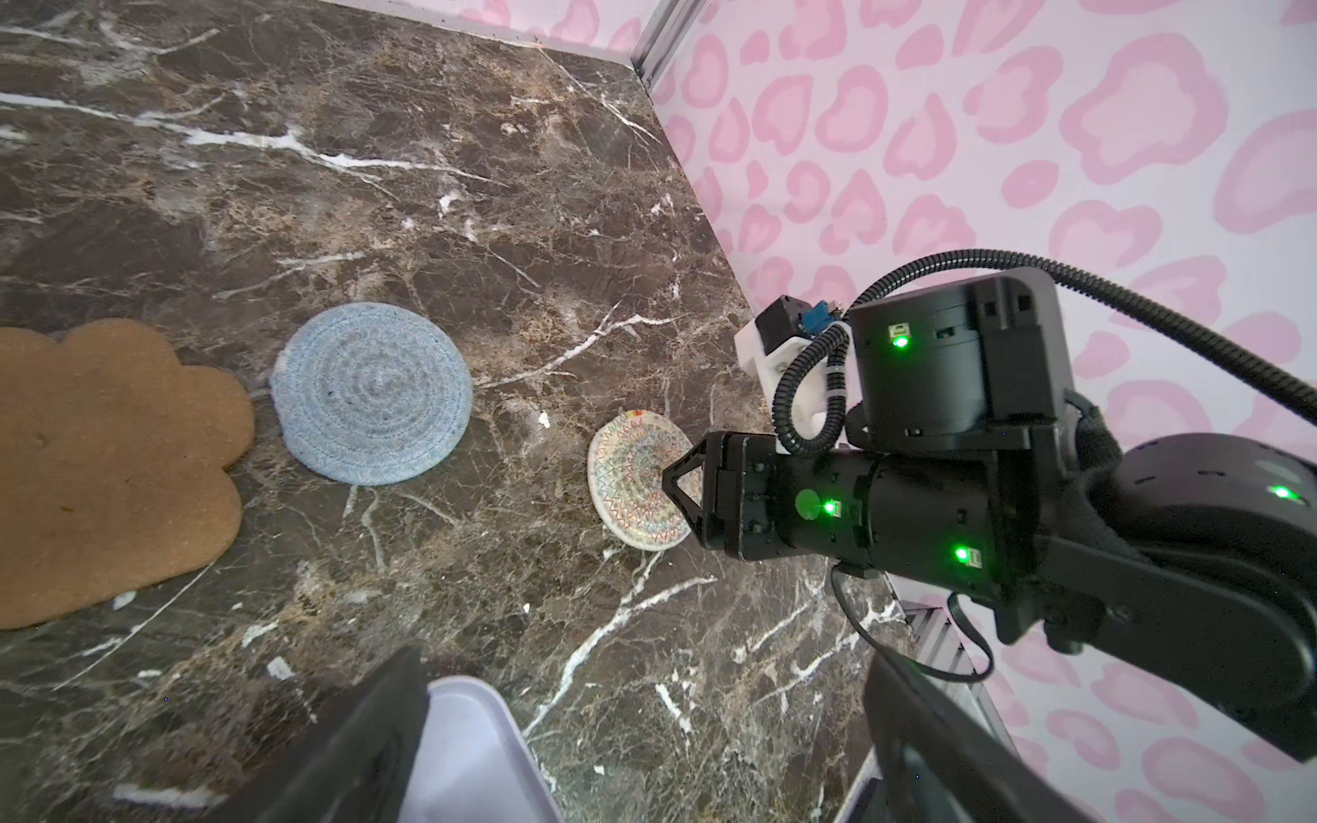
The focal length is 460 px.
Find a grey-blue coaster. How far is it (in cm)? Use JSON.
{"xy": [371, 403], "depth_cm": 27.1}
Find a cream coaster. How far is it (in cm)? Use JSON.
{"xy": [638, 491], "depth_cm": 35.3}
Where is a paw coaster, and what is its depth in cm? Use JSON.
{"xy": [107, 470], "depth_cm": 20.4}
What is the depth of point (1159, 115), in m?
0.332
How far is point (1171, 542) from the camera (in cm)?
13.6
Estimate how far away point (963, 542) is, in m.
0.181
